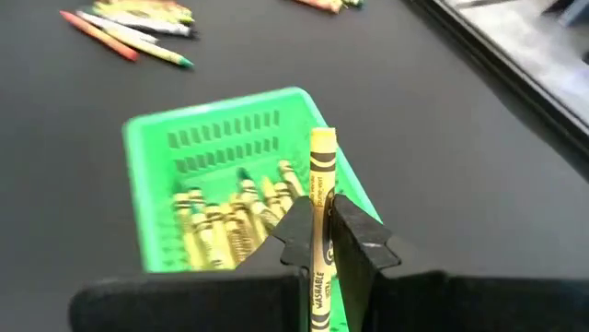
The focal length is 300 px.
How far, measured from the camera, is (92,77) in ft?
0.85

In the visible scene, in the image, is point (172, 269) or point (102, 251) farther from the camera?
point (102, 251)

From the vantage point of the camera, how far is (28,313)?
0.16 metres

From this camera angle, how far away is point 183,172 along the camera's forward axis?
8.24 inches

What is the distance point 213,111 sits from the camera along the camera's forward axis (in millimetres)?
186

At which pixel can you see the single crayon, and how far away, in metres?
(321, 212), 0.103 metres

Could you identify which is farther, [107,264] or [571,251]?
[571,251]

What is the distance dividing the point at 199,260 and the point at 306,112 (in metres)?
0.11

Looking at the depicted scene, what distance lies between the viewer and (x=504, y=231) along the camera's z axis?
0.23 m

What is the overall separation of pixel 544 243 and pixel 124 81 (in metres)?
0.37

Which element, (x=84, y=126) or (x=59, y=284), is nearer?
(x=59, y=284)

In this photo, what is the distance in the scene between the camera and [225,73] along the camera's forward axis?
287mm

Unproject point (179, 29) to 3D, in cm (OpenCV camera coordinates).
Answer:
(-11.4, -13.6, 29.9)

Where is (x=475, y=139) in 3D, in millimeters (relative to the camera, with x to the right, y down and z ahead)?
(174, -24, 286)

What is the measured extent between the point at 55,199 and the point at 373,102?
0.881 ft

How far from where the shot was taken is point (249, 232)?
0.19 m

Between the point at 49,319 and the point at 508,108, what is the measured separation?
1.380 ft

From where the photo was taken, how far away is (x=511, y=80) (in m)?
0.33
